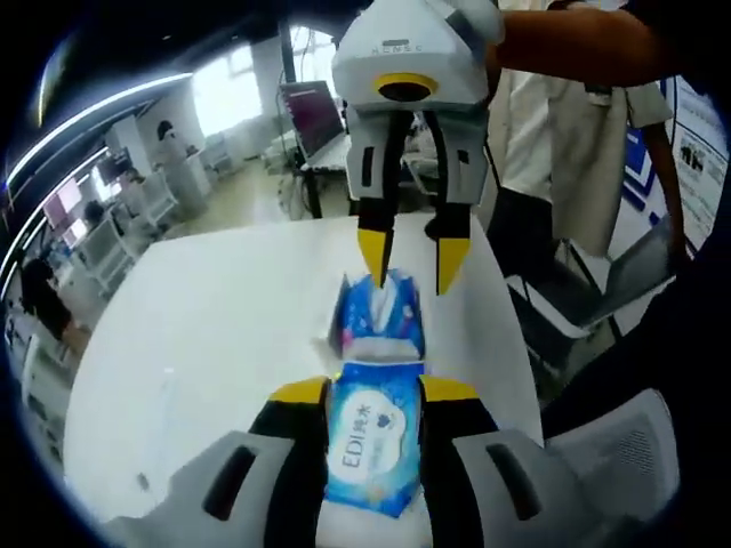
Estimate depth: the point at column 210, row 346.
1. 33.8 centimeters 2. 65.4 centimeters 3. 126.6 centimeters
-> 1
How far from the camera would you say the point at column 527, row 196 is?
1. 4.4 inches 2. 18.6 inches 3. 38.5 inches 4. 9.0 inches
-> 2
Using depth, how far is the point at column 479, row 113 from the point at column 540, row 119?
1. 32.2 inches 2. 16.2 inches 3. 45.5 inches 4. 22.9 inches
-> 2
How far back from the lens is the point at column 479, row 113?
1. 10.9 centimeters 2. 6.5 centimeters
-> 1
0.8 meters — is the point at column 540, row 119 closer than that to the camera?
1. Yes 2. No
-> 1
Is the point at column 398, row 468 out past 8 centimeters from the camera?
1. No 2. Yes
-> 2
